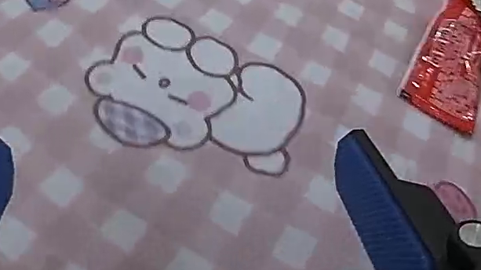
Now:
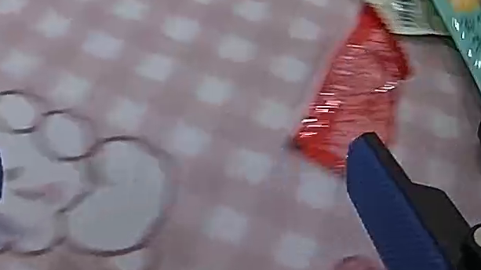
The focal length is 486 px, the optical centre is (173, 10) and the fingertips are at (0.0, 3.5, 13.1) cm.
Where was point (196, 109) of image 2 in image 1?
[322, 51]
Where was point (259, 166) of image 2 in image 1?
[374, 101]
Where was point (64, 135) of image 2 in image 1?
[211, 56]
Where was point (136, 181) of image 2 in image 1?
[275, 98]
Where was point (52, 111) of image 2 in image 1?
[200, 37]
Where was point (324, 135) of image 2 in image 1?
[426, 87]
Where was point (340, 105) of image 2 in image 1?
[438, 66]
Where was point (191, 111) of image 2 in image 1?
[318, 51]
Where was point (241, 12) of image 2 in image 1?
out of view
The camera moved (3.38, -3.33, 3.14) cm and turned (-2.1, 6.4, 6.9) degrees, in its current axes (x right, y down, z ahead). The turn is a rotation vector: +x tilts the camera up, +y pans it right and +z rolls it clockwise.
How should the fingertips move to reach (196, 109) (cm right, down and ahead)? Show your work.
Same point in image 1: (322, 51)
Lens distortion: small
With the camera's turn undone = (322, 51) rotated by (2.1, -6.4, -6.9) degrees = (267, 18)
Parallax in y = 18 - 109 = -91 px
Pixels from centre = 18 - 10 = 8 px
Depth = (focal length · move down - pixels from centre · move ahead) / parallax = (486 · (-3.33) - 8 · 3.14) / (-91) = (-1618.38 - 25.12) / (-91) = -1643.5 / (-91) = 18.1 cm
Right of the camera = (x - centre x) · depth / focal length = (196 - 173) · 18.1 / 486 = 0.9 cm
Down from the camera = (y - centre y) · depth / focal length = (109 - 10) · 18.1 / 486 = 3.7 cm
Offset = (right, down, depth) - fingertips = (0.9, 3.7, 18.1) - (0.0, 3.5, 13.1) = (0.9, 0.2, 5.0) cm
If I closed now, would that point be between the fingertips? no
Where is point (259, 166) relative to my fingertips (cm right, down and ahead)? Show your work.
Same point in image 1: (374, 101)
Lens distortion: significant, but it mostly cancels in the depth
With the camera's turn undone = (374, 101) rotated by (2.1, -6.4, -6.9) degrees = (320, 59)
Parallax in y = 59 - 166 = -107 px
Pixels from centre = 59 - 10 = 49 px
Depth = (focal length · move down - pixels from centre · move ahead) / parallax = (486 · (-3.33) - 49 · 3.14) / (-107) = (-1618.38 - 153.86) / (-107) = -1772.24 / (-107) = 16.6 cm
Right of the camera ≈ 3.1 cm
Down from the camera ≈ 5.5 cm
Offset = (right, down, depth) - fingertips = (3.1, 5.5, 16.6) - (0.0, 3.5, 13.1) = (3.1, 2.0, 3.5) cm
If I closed now, would that point be between the fingertips? no
